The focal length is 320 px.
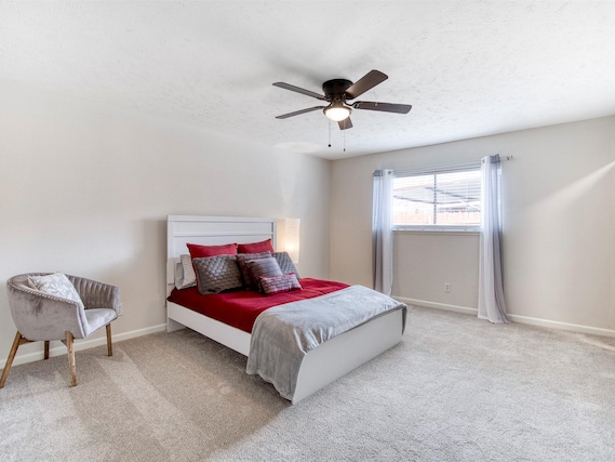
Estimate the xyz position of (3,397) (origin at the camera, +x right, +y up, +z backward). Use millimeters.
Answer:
(-2147, -1178, -2283)

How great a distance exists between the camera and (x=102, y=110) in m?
3.25

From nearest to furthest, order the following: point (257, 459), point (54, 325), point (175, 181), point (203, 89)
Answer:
point (257, 459) < point (54, 325) < point (203, 89) < point (175, 181)

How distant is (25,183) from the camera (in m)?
2.84

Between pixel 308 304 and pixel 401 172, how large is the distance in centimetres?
316

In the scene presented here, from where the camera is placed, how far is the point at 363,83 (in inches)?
86.8

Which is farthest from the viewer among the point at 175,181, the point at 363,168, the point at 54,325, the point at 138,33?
the point at 363,168

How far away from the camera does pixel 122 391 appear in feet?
7.77

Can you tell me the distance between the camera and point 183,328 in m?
3.76

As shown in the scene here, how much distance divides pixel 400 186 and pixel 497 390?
10.9ft

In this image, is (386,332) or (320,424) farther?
(386,332)

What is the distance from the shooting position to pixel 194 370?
2700 millimetres

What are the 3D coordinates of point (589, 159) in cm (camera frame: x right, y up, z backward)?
(316, 80, -355)

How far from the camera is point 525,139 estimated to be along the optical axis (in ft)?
12.9

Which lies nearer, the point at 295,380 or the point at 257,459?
the point at 257,459

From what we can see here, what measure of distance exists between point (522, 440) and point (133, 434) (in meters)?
2.26

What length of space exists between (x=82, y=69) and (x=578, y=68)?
12.6 ft

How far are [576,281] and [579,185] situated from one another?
3.61ft

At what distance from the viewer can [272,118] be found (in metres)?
3.63

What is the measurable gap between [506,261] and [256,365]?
3.46 metres

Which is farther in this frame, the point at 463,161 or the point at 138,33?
the point at 463,161

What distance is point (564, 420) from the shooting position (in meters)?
2.02

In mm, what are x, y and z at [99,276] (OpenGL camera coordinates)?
(-2100, -460, -3262)
